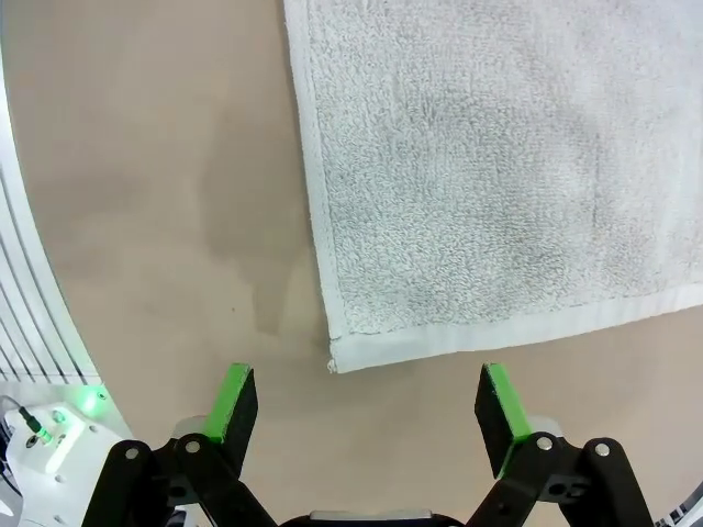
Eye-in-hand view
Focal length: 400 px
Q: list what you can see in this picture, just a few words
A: white towel, beige surface, black and green gripper fingers, white slatted object, green light
Q: Report the depth value at the table seen at (143, 165). (Unit: mm) A rough figure will do. Spell it out.
A: One hundred twenty-five millimetres
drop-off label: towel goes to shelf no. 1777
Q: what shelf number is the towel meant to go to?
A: shelf no. 1777
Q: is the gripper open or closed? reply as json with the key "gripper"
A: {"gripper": "open"}
Q: Along the optical axis, what's the offset from pixel (67, 21) to pixel (422, 430) in mm? A rough figure will do. Spell it out.
A: Ninety-eight millimetres
Q: Would pixel (547, 85) be farther from the viewpoint than pixel (199, 459)?
A: Yes
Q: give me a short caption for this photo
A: robot gripper near a white towel
